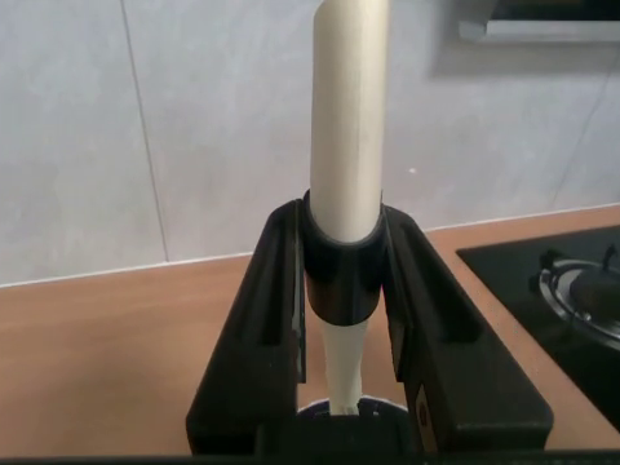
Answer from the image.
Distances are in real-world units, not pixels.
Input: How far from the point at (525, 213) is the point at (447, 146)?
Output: ~284 mm
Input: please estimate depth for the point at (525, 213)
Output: ~881 mm
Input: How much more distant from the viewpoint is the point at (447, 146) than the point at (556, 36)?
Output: ~198 mm
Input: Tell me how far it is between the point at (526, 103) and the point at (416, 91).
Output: ~222 mm
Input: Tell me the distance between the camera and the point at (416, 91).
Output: ~642 mm
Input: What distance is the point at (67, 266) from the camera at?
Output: ~650 mm
